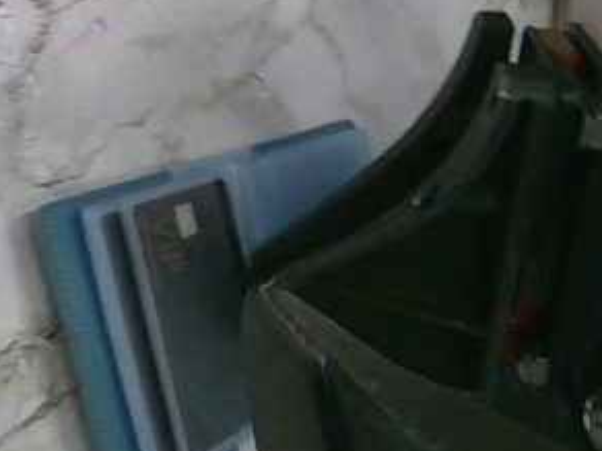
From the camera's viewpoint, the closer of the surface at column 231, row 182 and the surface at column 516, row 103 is the surface at column 516, row 103.
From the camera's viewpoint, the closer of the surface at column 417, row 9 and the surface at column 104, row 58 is the surface at column 104, row 58.
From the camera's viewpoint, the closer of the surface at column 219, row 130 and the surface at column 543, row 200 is the surface at column 543, row 200.
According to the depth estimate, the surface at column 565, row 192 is 10.6 in from the camera.
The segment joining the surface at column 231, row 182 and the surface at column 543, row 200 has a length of 4.2 in.
